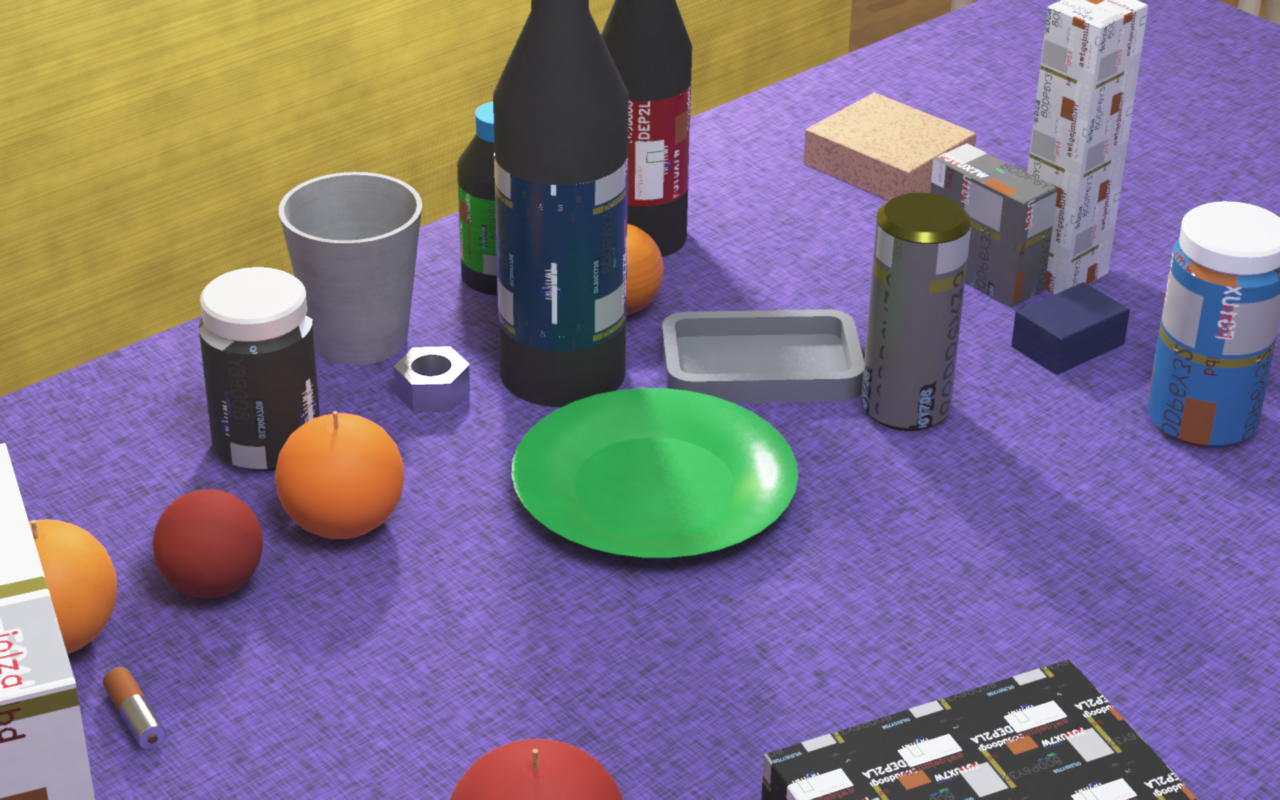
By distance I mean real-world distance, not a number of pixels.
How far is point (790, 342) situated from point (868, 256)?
123 millimetres

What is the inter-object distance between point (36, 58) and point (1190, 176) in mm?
810

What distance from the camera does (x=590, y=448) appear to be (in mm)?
1318

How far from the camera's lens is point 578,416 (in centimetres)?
133.1

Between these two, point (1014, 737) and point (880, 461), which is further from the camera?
point (880, 461)

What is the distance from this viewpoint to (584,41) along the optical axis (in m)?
1.252

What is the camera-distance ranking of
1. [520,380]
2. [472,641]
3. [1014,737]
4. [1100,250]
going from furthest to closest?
[1100,250] → [520,380] → [472,641] → [1014,737]

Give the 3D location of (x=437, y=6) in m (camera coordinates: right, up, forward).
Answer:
(-0.162, 0.314, 1.839)

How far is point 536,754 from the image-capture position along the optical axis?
0.995m

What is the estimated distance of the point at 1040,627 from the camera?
47.28 inches

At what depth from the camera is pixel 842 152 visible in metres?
1.580

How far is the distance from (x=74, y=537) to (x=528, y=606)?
235mm

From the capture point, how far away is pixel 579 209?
128.7 cm

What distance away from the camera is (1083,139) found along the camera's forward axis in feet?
4.606

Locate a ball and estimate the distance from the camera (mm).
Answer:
[207,543], 1176 mm

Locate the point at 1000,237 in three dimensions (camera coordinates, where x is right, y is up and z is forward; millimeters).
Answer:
(226, 102, 1442)

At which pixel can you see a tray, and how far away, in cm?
(764, 355), 140.5 cm

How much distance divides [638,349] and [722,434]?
0.114 metres

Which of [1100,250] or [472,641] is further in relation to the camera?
[1100,250]
